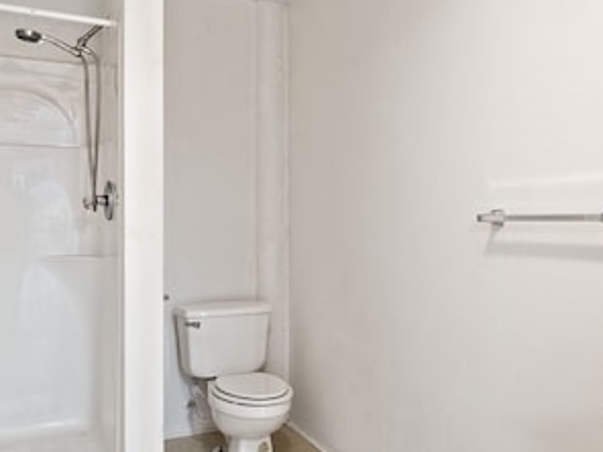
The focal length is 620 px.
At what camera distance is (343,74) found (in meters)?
2.81

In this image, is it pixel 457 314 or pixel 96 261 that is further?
pixel 96 261

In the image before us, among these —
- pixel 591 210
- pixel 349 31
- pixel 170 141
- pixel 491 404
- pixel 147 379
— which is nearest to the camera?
pixel 591 210

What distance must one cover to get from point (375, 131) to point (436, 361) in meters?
0.96

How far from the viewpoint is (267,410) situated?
8.48 ft

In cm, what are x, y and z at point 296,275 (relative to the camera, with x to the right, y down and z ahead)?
(-2, 27, 334)

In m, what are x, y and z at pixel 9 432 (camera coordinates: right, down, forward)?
(-1.33, 0.95, 2.92)

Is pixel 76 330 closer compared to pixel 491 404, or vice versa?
pixel 491 404

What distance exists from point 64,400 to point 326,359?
1.28 meters

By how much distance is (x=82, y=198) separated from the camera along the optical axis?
307cm

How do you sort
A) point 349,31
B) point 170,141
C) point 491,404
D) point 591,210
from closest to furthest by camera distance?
1. point 591,210
2. point 491,404
3. point 349,31
4. point 170,141

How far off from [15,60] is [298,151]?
1.39m

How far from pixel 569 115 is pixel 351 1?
4.63 ft

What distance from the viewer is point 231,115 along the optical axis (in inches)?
133

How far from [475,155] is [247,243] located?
1.72m

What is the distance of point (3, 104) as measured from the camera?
9.68 ft

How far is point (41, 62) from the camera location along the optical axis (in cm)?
299

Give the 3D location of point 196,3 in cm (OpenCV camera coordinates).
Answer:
(-54, -117, 330)

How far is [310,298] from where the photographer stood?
317 centimetres

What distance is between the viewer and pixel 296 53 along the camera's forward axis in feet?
10.8

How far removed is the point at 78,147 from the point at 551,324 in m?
2.35

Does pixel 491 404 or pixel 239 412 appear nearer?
pixel 491 404

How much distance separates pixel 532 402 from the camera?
173 cm
